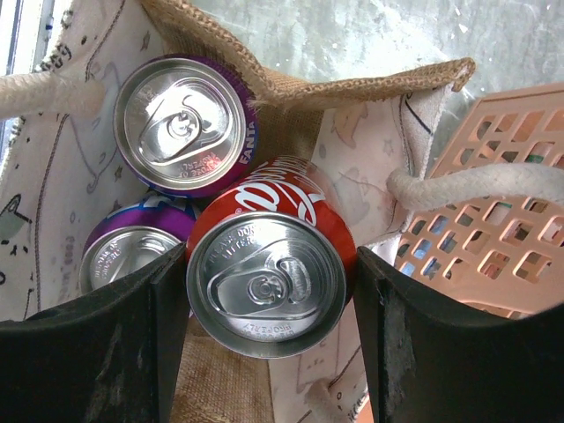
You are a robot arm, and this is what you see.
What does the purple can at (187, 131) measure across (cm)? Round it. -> around 6 centimetres
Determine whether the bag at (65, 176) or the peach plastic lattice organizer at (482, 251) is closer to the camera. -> the bag
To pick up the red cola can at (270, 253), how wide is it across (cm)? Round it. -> around 6 centimetres
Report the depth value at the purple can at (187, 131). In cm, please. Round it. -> around 14 centimetres
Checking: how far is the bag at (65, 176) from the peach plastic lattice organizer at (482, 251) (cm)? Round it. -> around 21 centimetres
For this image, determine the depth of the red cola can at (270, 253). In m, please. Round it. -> around 0.11 metres
